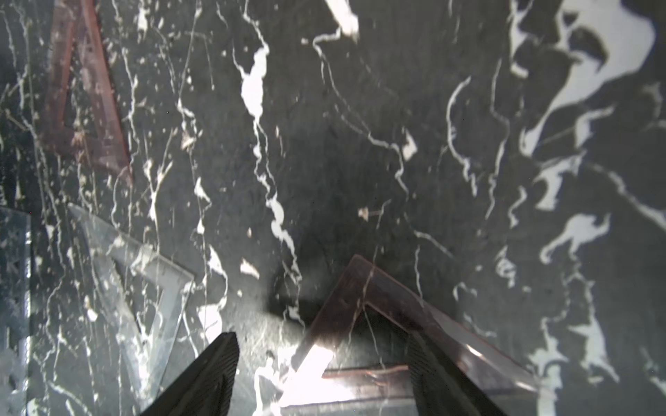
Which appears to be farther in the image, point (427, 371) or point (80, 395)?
point (80, 395)

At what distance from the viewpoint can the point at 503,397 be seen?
0.06m

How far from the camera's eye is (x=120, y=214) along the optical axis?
12.9 centimetres

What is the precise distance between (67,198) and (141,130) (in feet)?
0.22

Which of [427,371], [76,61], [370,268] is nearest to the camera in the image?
[427,371]

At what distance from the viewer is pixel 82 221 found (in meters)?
0.13

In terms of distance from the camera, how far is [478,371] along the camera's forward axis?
7.1 centimetres

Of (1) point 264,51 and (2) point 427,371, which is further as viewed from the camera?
(1) point 264,51

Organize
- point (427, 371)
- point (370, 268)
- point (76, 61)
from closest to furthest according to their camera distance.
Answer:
point (427, 371)
point (370, 268)
point (76, 61)

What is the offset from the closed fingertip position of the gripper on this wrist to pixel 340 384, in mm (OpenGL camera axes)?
(3, -24, -13)

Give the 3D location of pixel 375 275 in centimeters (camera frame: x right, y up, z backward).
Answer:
(2.3, -2.6, -10.0)

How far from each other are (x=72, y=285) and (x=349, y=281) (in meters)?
0.17

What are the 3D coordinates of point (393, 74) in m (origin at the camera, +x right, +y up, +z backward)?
(0.028, 0.051, -0.093)

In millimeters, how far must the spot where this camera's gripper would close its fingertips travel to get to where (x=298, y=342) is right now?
25

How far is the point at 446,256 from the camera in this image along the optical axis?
0.09 meters

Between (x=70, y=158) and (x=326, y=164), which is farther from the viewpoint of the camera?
(x=70, y=158)

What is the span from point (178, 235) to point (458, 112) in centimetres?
13.9

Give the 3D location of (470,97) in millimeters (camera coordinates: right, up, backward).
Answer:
(55, 40, -88)

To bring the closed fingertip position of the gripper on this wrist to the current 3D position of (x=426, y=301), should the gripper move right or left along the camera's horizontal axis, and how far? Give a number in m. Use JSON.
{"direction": "right", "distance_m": 0.038}

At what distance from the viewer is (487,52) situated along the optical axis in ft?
0.28

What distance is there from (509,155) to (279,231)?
97mm

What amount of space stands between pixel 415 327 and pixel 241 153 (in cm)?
10.6

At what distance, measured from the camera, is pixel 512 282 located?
0.293 ft

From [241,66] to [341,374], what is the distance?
5.51 inches

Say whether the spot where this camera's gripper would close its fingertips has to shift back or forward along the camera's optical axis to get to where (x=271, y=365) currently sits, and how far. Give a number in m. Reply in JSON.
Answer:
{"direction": "forward", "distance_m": 0.020}

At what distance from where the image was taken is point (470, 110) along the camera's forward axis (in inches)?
3.46

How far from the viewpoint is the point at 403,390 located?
101 millimetres
